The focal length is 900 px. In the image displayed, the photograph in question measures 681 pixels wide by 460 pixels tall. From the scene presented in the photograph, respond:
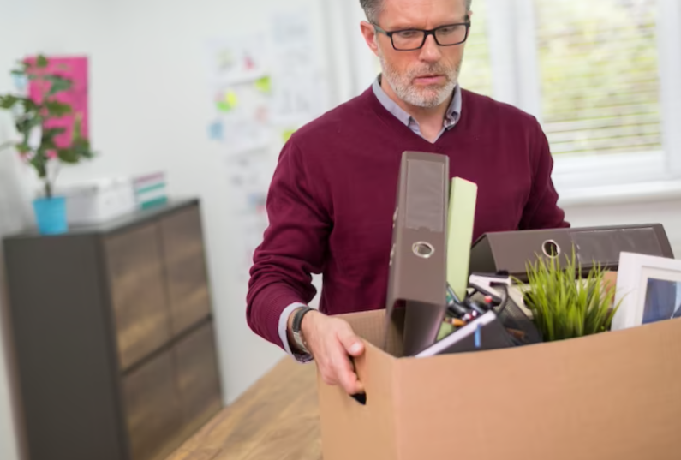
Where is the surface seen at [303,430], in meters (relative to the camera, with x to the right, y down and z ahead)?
(-0.07, 0.37, 1.66)

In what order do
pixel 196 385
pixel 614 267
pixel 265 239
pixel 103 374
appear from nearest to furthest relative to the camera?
pixel 614 267
pixel 265 239
pixel 103 374
pixel 196 385

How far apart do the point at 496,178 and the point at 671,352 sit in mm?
791

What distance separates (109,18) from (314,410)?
9.32 feet

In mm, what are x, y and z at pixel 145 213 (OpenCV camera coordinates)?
(-781, -65, 3602)

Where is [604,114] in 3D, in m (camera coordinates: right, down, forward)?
(1.10, -0.48, 3.74)

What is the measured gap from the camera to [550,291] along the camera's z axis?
99 centimetres

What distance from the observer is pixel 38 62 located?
126 inches

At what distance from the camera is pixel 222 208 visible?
4.10 metres

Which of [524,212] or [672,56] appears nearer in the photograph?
[524,212]

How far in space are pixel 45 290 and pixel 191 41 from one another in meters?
1.38

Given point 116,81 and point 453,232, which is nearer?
point 453,232

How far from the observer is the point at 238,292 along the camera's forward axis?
4125mm

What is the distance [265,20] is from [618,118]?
1568mm

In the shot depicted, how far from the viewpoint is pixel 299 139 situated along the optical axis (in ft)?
5.51

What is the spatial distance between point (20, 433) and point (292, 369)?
1.77 metres

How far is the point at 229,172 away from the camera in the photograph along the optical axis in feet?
13.3

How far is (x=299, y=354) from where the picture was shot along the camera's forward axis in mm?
1261

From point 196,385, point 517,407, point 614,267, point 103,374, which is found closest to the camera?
point 517,407

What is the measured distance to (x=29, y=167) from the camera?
3504 mm

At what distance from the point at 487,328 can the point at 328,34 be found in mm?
3161

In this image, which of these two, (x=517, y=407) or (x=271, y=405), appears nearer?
(x=517, y=407)

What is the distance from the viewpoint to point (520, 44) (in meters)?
3.71
